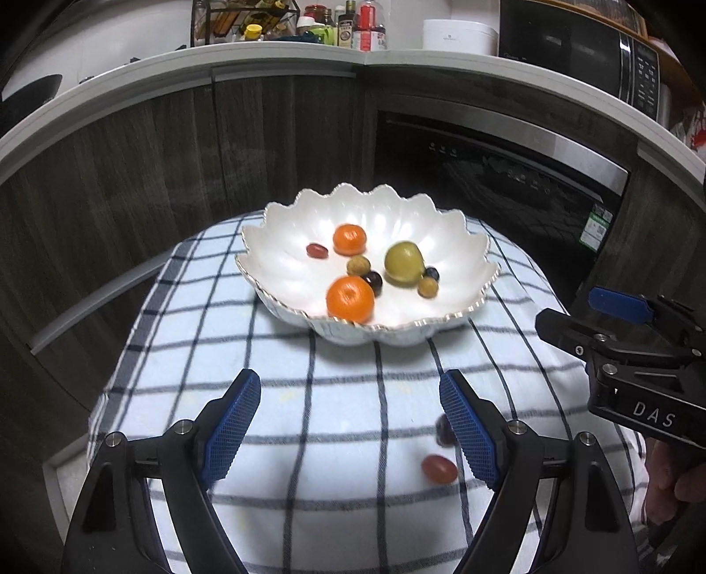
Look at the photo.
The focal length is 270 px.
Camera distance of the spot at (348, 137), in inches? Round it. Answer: 24 inches
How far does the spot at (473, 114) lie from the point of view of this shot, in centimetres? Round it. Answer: 41 centimetres
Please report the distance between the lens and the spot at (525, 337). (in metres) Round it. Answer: 0.26 metres
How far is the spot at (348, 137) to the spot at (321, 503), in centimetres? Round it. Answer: 73 centimetres
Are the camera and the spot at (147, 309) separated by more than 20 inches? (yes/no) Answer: no
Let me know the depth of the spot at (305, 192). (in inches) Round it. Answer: 14 inches
